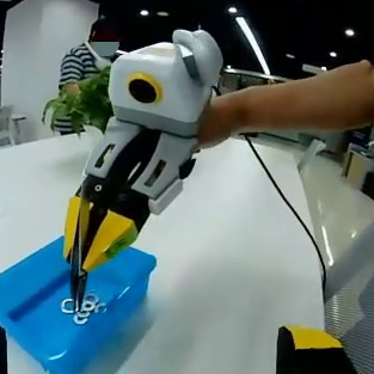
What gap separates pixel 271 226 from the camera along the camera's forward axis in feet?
1.730

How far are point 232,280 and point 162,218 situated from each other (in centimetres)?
20.0

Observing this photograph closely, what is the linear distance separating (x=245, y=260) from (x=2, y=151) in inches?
40.30

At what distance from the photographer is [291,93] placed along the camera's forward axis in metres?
0.254

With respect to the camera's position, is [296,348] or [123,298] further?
[123,298]

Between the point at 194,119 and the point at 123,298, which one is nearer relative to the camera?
the point at 194,119

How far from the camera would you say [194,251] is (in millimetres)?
394

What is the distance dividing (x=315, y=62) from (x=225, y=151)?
16.530ft

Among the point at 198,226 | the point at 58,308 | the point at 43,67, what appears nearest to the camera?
the point at 58,308

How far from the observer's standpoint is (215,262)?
37.3 cm

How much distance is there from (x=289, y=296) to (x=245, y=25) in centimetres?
468.1

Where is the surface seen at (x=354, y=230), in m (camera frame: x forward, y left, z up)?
(2.666, -2.161, -0.450)

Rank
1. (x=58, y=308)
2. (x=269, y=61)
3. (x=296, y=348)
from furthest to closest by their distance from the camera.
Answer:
(x=269, y=61), (x=58, y=308), (x=296, y=348)

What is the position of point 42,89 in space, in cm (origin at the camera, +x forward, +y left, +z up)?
(258.4, 170.4, 128.0)

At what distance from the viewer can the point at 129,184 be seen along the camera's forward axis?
0.615 feet

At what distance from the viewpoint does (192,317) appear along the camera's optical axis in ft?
0.858

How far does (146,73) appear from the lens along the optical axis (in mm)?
163

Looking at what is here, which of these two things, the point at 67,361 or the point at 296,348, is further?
the point at 67,361

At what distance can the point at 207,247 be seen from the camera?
0.410 meters

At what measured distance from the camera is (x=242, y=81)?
221.20 inches

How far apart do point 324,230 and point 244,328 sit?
272.9 centimetres

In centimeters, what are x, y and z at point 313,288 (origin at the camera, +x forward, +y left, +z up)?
(33.9, -20.7, -14.9)

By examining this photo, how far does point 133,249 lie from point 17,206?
325 mm
